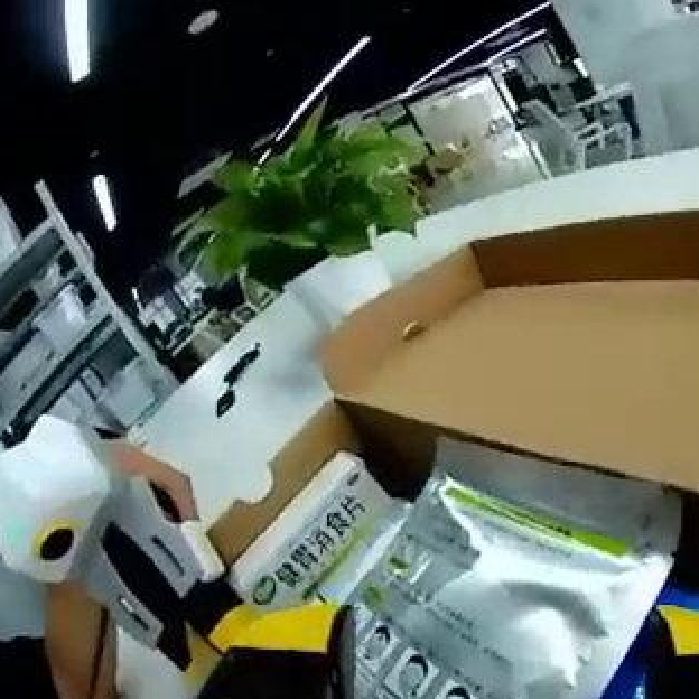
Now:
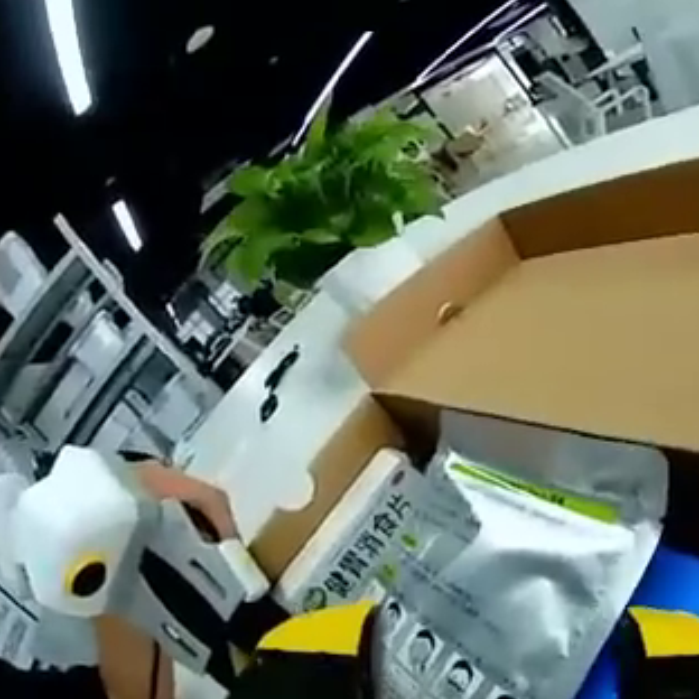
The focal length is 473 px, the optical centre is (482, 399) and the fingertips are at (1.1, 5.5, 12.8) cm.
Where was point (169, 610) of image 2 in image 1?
[125, 583]
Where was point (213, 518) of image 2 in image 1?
[177, 500]
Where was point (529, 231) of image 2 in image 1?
[496, 263]
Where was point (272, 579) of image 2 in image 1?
[227, 563]
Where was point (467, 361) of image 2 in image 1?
[428, 378]
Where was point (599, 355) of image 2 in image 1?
[551, 383]
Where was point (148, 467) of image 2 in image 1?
[120, 444]
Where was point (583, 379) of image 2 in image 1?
[534, 403]
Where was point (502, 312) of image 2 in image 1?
[465, 336]
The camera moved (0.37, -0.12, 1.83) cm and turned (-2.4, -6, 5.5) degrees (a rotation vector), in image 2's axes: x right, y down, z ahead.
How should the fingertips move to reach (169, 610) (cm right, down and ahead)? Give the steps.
In image 1: (125, 583)
Lens distortion: too large to triangulate
Depth: about 18.6 cm
Right of the camera: about -16.2 cm
Down from the camera: about 10.9 cm
From the fingertips = (right, down, depth) - fingertips = (-16.2, 10.9, 18.6) - (1.1, 5.5, 12.8) = (-17.3, 5.4, 5.8) cm
Between the fingers? no
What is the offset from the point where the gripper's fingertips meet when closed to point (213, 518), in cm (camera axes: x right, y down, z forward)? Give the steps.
In image 1: (177, 500)
Lens distortion: too large to triangulate
Depth: about 22.1 cm
Right of the camera: about -14.6 cm
Down from the camera: about 6.5 cm
From the fingertips = (right, down, depth) - fingertips = (-14.6, 6.5, 22.1) - (1.1, 5.5, 12.8) = (-15.7, 1.0, 9.3) cm
Between the fingers? no
